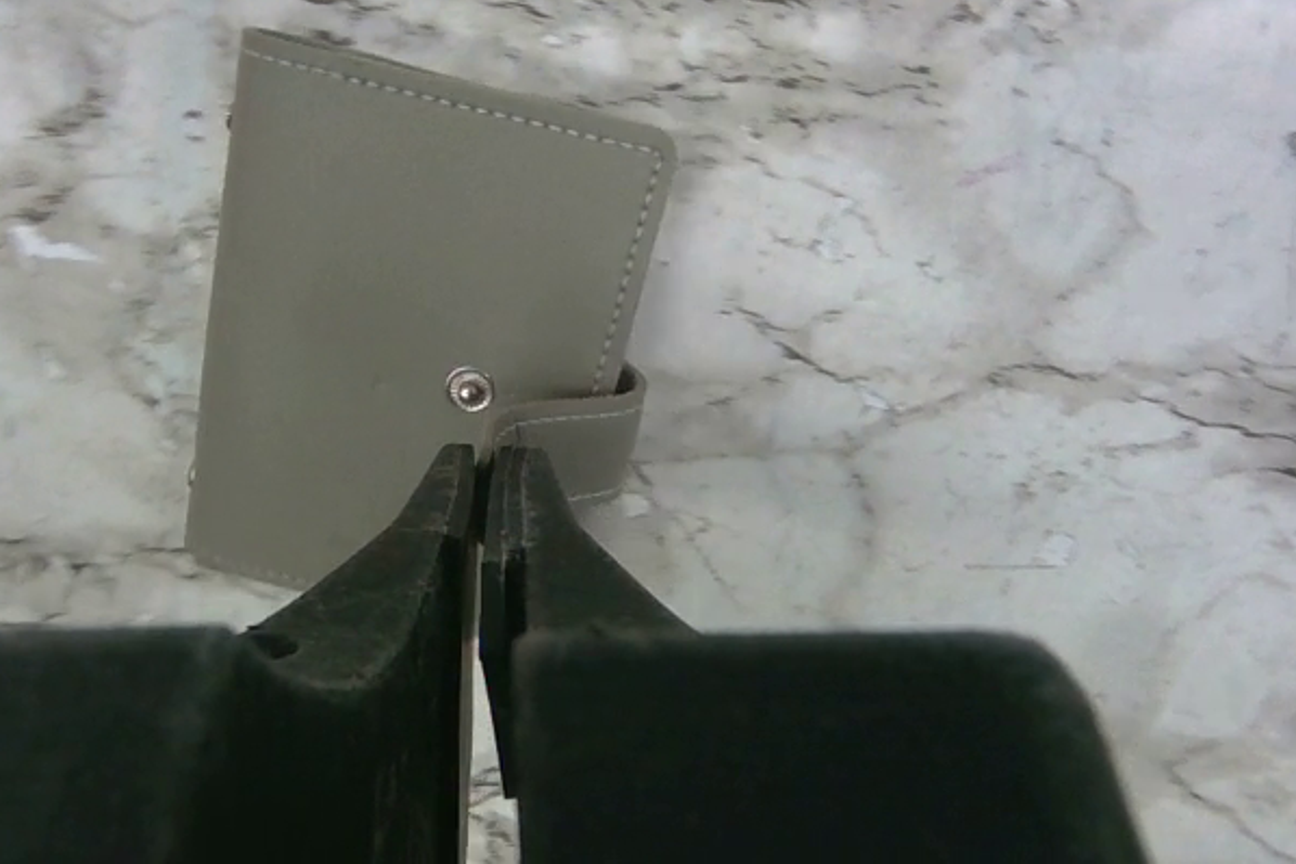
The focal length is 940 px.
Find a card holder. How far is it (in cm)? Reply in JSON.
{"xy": [438, 215], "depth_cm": 16.2}
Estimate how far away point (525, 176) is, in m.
0.159
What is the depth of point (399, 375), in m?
0.172
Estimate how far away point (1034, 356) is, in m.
0.171
